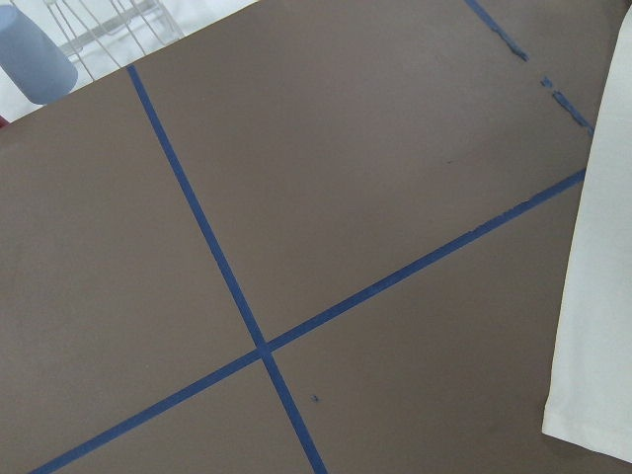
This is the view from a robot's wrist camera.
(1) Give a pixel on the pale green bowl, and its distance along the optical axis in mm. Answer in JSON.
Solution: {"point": null, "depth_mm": null}
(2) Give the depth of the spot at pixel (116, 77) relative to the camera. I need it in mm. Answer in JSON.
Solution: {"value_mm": 573}
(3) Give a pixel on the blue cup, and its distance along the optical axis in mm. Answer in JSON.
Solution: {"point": [35, 54], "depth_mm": 600}
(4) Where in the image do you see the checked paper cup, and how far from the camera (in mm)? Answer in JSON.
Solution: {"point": null, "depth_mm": null}
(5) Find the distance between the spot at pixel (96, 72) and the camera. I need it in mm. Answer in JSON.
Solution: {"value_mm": 694}
